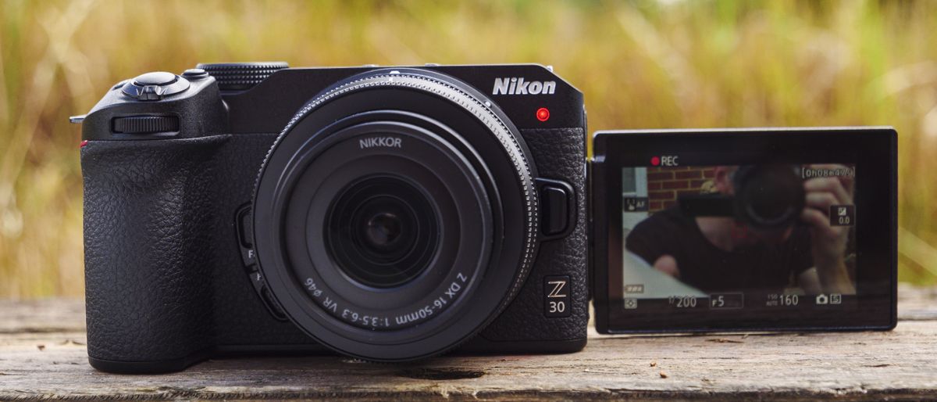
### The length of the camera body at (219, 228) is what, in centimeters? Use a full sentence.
The actual length of the camera body at (219, 228) is close to 12.4 cm.

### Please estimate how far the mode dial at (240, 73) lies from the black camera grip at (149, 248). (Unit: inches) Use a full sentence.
The vector from the mode dial at (240, 73) to the black camera grip at (149, 248) has a length of 2.0 in.

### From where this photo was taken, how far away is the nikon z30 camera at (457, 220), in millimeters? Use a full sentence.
The distance between the lens and the nikon z30 camera at (457, 220) is 292 mm.

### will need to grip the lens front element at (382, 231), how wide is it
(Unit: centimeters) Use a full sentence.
Edge to edge, the lens front element at (382, 231) spans 2.7 cm.

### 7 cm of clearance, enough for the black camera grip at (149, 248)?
Yes

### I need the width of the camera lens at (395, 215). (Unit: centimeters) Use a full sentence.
The true width of the camera lens at (395, 215) is 7.0 cm.

